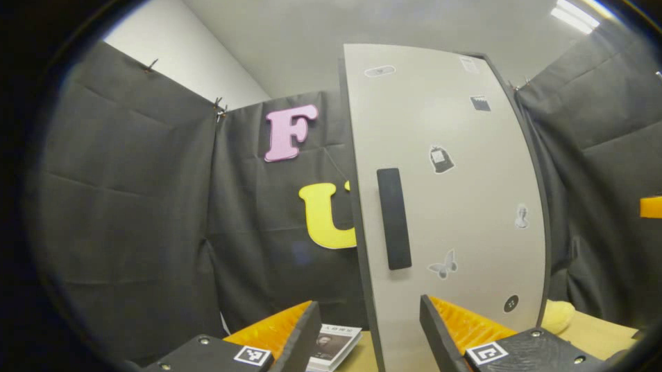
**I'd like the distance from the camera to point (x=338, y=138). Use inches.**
41.9in

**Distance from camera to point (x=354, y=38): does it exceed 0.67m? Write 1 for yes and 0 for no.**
1

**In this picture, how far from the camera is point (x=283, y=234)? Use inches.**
37.8in

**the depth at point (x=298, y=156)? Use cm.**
106.4cm

